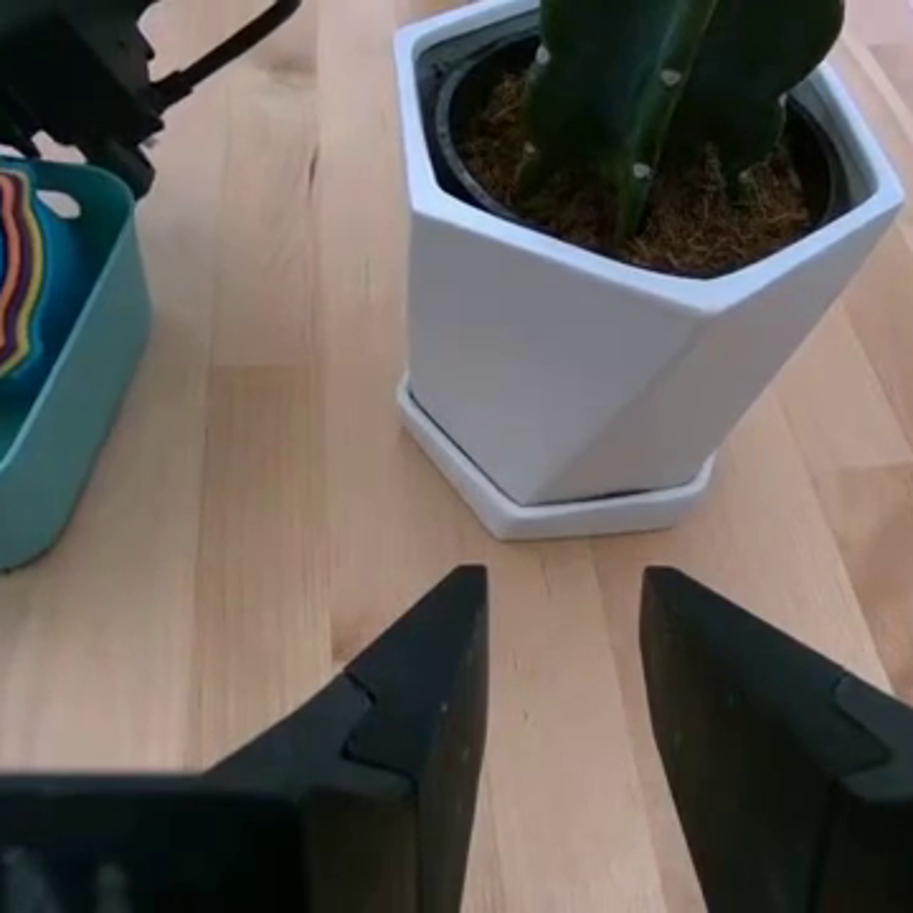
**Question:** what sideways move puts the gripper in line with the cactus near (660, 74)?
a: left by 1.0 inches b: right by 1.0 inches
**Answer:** b

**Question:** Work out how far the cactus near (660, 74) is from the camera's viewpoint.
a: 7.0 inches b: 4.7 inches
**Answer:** a

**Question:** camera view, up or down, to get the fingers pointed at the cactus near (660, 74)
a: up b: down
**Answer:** a

